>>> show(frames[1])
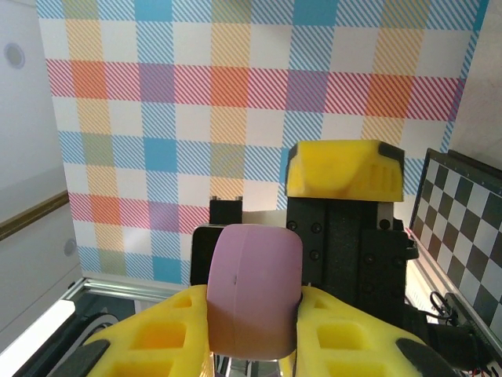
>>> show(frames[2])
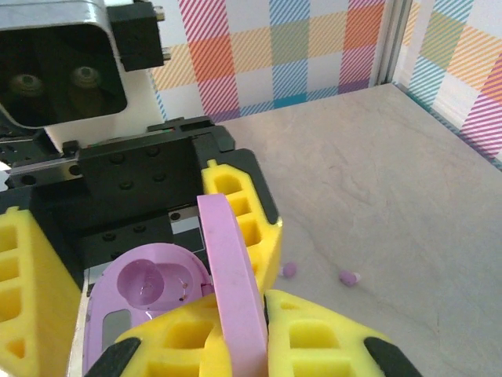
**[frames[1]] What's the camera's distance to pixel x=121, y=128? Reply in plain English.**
I'd say 780 mm.

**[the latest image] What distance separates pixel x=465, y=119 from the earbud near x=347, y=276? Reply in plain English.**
About 420 mm.

